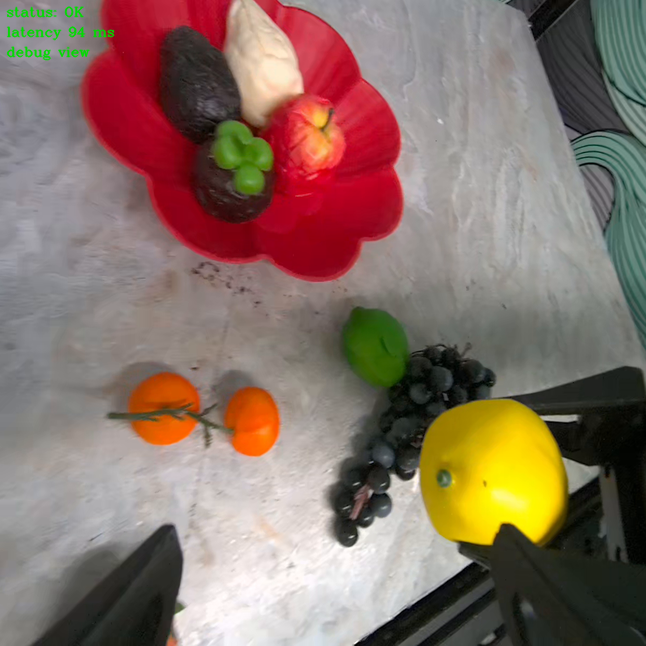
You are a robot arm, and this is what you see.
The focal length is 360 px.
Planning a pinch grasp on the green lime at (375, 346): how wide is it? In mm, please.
55
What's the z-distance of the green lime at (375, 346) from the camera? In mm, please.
290
